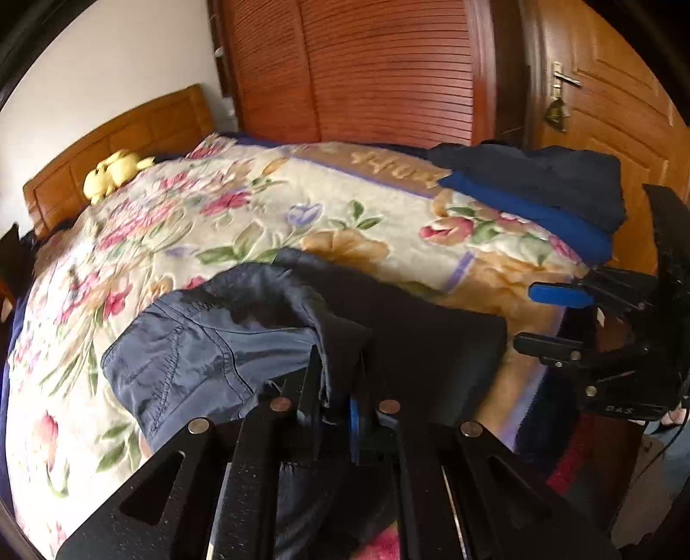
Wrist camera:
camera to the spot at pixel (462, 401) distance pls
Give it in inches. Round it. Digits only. 8
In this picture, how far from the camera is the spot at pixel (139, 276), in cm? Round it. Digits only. 45
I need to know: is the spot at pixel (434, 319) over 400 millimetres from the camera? no
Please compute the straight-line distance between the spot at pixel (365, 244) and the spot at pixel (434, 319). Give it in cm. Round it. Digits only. 20
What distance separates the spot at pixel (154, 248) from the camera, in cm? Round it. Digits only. 53
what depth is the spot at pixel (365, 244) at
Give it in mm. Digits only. 425
